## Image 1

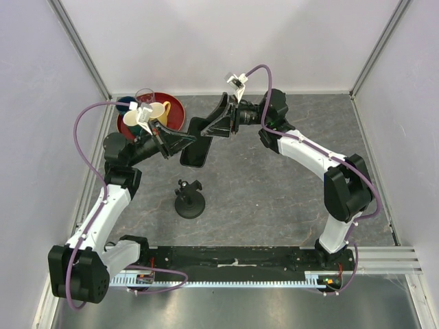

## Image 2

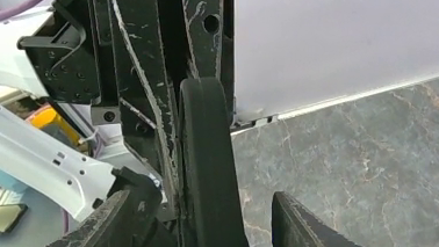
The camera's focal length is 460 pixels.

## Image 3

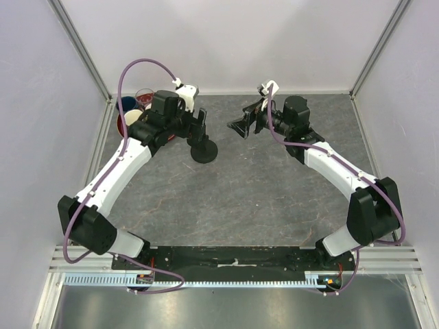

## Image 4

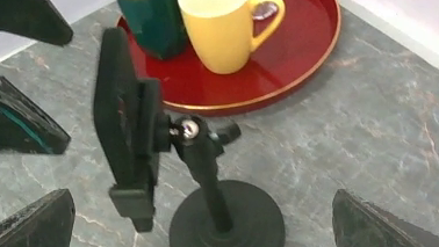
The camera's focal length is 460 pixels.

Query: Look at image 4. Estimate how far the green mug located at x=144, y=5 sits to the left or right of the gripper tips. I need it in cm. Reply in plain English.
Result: 7.0 cm to the left, more or less.
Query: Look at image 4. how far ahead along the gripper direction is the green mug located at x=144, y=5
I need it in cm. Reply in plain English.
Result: 37.3 cm ahead.
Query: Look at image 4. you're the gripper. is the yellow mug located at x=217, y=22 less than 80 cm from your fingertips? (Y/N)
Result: Y
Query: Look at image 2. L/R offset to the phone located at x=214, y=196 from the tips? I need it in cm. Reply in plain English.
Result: About 0.3 cm to the right, I think.
